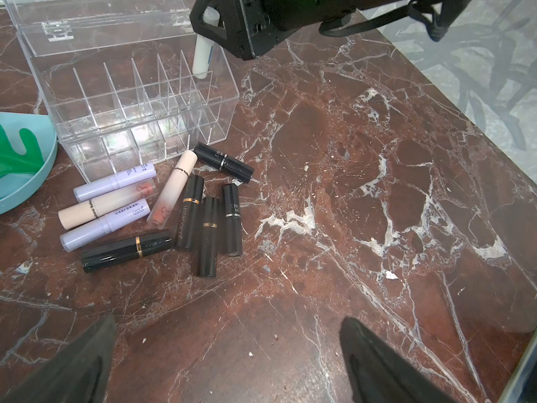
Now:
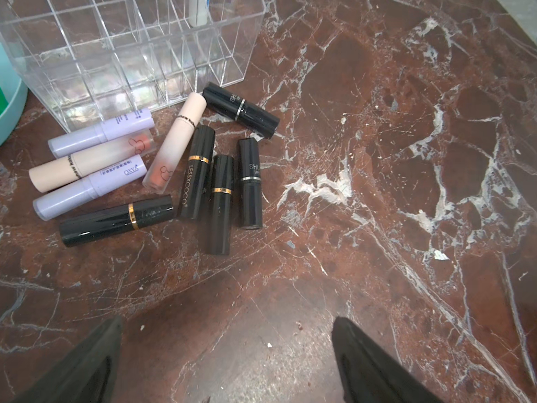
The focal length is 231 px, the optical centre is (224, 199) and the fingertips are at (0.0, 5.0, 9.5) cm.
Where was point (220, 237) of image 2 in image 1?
[208, 263]
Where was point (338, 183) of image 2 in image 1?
[304, 218]
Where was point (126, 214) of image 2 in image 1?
[133, 245]
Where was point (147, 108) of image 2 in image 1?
[150, 162]
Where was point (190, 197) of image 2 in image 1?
[184, 230]
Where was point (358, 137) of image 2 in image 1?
[318, 181]
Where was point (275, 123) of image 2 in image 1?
[250, 172]
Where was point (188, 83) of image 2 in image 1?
[182, 142]
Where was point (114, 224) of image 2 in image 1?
[123, 254]
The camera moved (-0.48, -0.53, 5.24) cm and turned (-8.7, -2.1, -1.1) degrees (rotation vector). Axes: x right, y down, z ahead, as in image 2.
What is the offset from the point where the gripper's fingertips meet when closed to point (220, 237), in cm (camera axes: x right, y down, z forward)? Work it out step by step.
Match in image 1: (208, 263)
Lens distortion: small, but non-square pixels can throw off triangulation
Depth by eye ≈ 18.0 cm
Right of the camera ≈ -0.4 cm
Down from the camera ≈ 2.8 cm
From the fingertips = (right, down, depth) - fingertips = (-0.4, 2.8, 18.0) - (0.0, 5.0, 9.5) = (-0.4, -2.2, 8.5) cm
Would the fingertips close on that exact spot? no
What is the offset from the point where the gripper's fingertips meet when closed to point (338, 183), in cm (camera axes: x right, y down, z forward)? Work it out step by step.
Match in image 1: (304, 218)
Lens distortion: small
Without the rotation = (304, 218) rotated by (8.7, 2.1, 1.1) degrees = (313, 185)
Parallax in x = 313 - 338 = -25 px
Pixels from centre = 313 - 224 = 89 px
Depth = (focal length · move right - pixels from centre · move ahead) / parallax = (231 · (-0.48) - 89 · 5.24) / (-25) = (-110.88 - 466.36) / (-25) = -577.24 / (-25) = 23.1 cm
Right of the camera = (x - centre x) · depth / focal length = (338 - 224) · 23.1 / 231 = 11.4 cm
Down from the camera = (y - centre y) · depth / focal length = (183 - 199) · 23.1 / 231 = -1.6 cm
From the fingertips = (right, down, depth) - fingertips = (11.4, -1.6, 23.1) - (0.0, 5.0, 9.5) = (11.4, -6.6, 13.6) cm
Would the fingertips close on that exact spot? no
